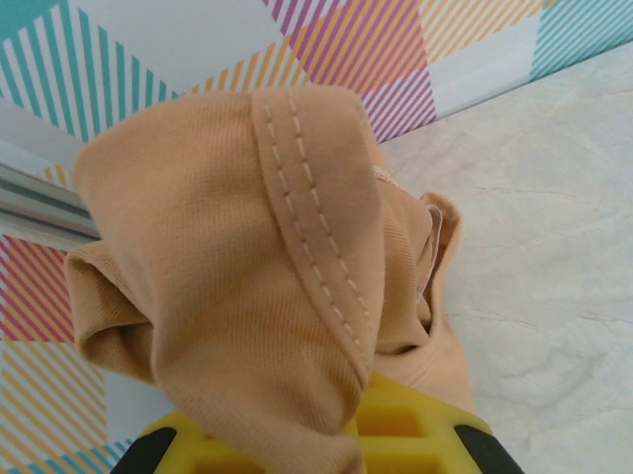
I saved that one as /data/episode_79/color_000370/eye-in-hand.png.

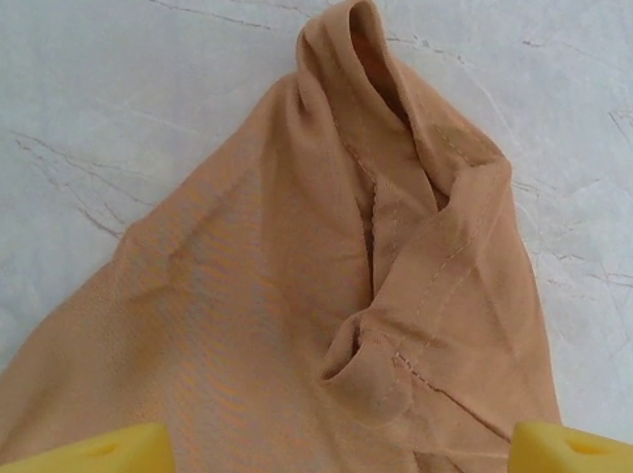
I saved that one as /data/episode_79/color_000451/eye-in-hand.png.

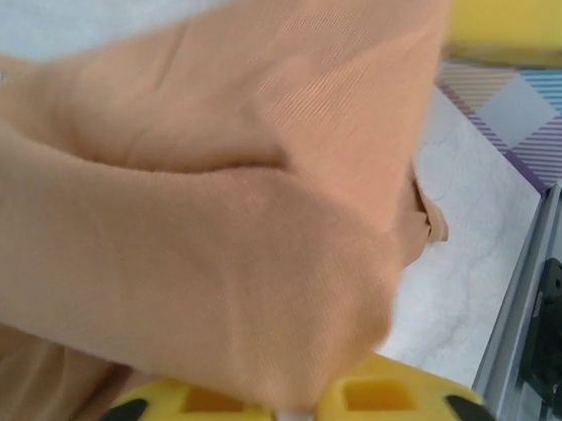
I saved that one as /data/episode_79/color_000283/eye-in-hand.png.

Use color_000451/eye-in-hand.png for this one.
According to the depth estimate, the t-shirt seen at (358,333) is 0.126 metres from the camera.
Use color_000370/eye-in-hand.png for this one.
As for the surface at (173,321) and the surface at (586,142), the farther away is the surface at (586,142).
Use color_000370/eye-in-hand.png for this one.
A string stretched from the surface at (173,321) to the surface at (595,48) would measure 0.427 metres.
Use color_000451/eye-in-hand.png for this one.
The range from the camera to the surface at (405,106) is 0.138 metres.
